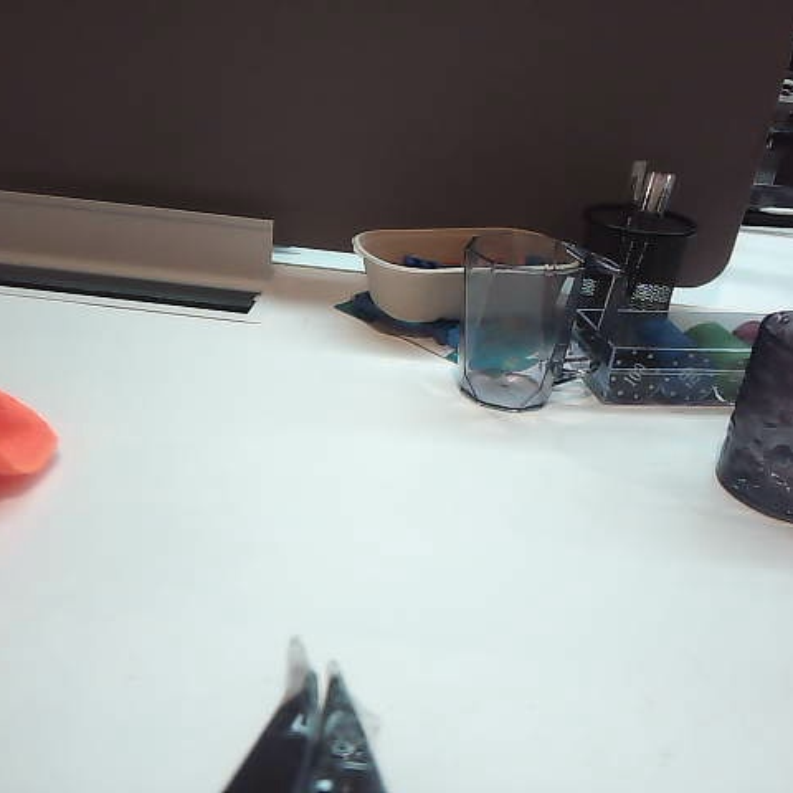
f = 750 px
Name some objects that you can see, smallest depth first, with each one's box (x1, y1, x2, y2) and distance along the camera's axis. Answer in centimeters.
- clear glass mug: [458, 230, 621, 411], 46.8 cm
- clear plastic tray: [575, 307, 762, 405], 51.3 cm
- beige plastic basket: [352, 228, 509, 322], 57.3 cm
- black mesh pen holder: [582, 203, 697, 314], 58.1 cm
- dark blue cloth: [335, 292, 459, 360], 63.2 cm

